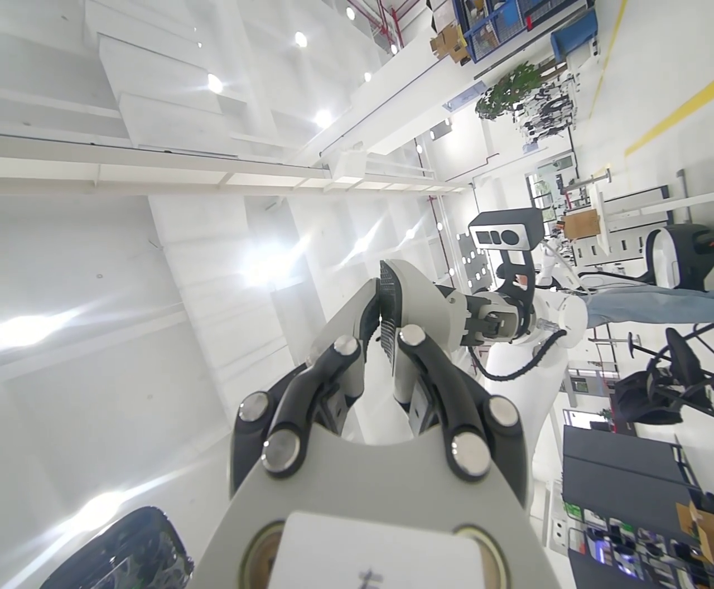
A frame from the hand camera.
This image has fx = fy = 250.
What depth would a depth sensor at the camera report for the point at (177, 494)? -> 12.2 feet.
Determine the additional camera distance of the point at (222, 43) over the point at (631, 50). -> 4.3 feet.
So how far away from us is the point at (183, 225) in this picture? -> 13.1 feet.
